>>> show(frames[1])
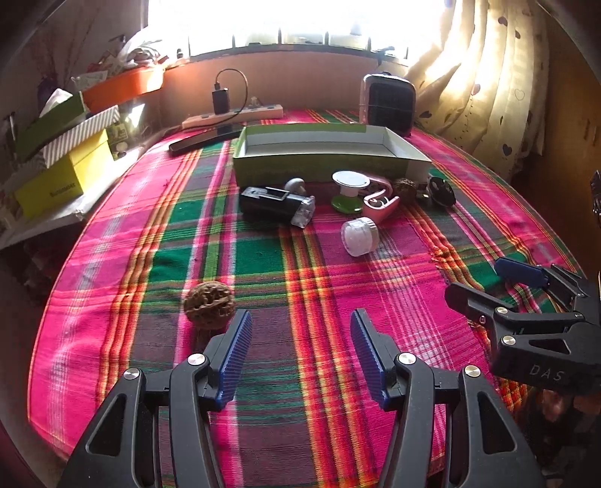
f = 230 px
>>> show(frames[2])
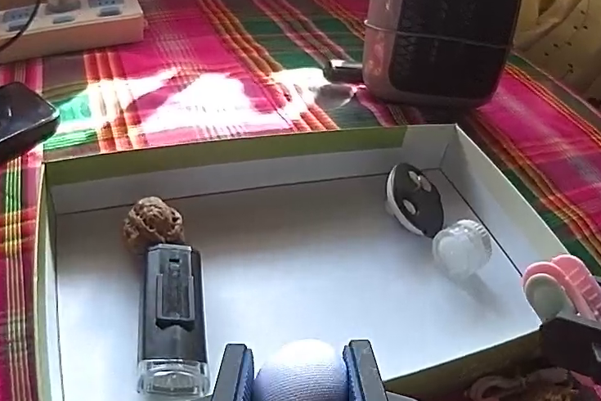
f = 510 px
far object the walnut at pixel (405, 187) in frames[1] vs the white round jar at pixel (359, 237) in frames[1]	walnut
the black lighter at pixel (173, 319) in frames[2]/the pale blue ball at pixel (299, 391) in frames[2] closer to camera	pale blue ball
